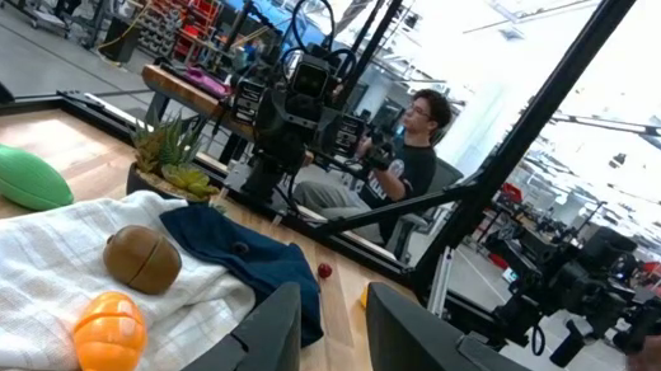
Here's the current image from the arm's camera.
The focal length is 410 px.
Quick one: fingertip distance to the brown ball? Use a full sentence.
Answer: The gap from the gripper tips to the brown ball is around 28.5cm.
